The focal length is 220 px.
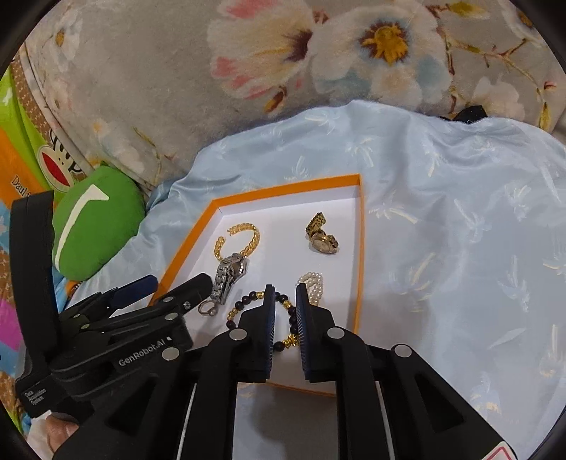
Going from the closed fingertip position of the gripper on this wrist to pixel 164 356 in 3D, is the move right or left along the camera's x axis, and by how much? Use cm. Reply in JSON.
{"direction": "left", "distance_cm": 4.2}

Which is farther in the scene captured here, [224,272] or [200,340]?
[224,272]

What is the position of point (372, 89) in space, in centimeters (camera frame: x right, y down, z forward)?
(12.9, -21.7, 24.8)

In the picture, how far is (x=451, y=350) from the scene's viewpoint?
0.325 feet

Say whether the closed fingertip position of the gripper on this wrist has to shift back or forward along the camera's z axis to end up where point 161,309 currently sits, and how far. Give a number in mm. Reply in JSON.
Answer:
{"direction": "back", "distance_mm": 27}

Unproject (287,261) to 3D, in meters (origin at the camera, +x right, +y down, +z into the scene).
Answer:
(0.003, 0.023, 0.212)

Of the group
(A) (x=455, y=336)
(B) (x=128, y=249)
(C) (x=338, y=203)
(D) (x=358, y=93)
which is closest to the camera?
(A) (x=455, y=336)

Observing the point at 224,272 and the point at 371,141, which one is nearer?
the point at 224,272

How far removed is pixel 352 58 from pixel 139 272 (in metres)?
0.463

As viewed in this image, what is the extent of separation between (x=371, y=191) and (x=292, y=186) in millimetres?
91

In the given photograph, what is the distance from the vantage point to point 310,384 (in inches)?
4.87

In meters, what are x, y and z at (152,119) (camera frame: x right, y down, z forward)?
(-0.260, -0.232, 0.326)

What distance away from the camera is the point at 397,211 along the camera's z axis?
0.651 ft

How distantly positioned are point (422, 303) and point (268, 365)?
122 millimetres

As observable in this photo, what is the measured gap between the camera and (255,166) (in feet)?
1.051

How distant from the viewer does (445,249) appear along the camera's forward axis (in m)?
0.144

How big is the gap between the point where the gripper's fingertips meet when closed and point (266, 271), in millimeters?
86

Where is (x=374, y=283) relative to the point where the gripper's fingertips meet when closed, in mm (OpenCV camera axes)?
(71, 0, 33)

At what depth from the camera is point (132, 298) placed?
16.3 cm

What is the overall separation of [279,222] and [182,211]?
0.209 meters

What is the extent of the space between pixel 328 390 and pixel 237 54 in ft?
1.291

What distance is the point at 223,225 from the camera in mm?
296

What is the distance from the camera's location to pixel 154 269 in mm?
294

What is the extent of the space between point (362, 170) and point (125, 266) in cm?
43.1

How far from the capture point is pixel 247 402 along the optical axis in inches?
4.95

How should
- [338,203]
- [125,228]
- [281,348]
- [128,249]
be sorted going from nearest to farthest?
[281,348] → [338,203] → [128,249] → [125,228]

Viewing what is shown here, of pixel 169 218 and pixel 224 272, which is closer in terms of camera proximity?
pixel 224 272
